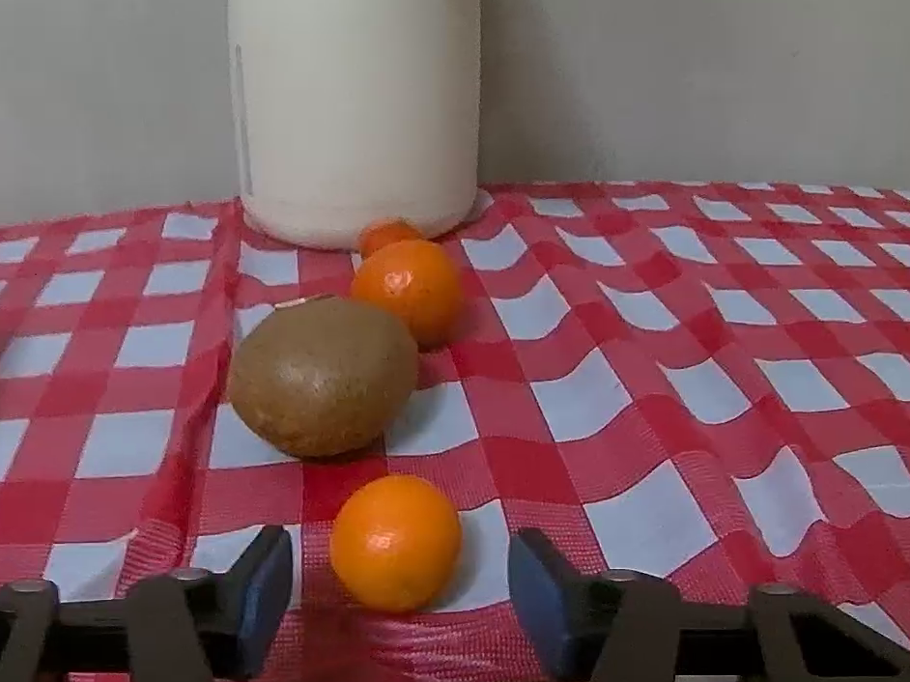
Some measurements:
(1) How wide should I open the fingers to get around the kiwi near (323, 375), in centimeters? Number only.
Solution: 4.9
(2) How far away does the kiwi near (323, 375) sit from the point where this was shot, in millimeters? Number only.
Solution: 207
